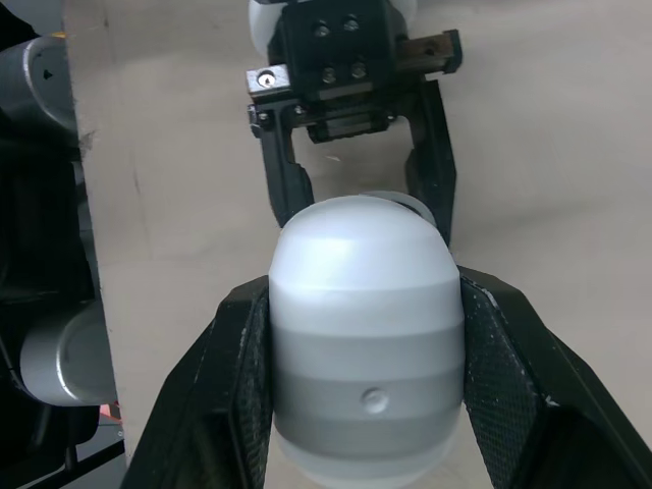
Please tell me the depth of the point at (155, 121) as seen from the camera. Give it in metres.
0.22 metres
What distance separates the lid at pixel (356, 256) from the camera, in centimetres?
8 centimetres
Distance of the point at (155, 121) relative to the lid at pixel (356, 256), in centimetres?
19 centimetres
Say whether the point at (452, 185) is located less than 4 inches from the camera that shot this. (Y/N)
N
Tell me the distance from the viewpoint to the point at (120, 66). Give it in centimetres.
22 centimetres
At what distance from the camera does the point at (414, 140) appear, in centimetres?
15 centimetres
